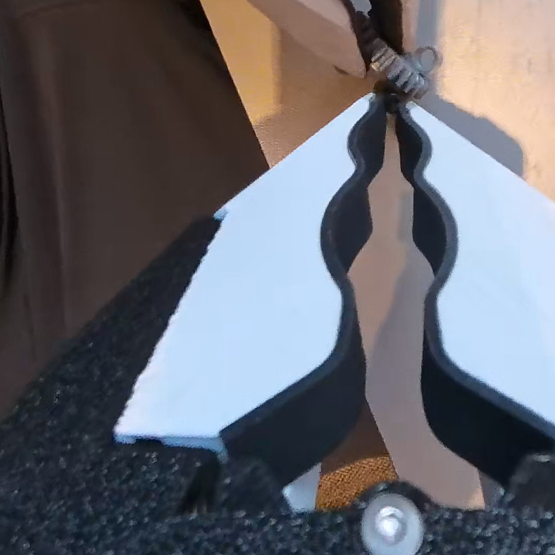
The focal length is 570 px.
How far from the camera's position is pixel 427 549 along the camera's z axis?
55 millimetres

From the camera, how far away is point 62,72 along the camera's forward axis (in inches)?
11.07

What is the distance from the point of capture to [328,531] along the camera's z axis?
0.057m

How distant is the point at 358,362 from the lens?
0.293ft

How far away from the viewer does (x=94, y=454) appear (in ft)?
0.235
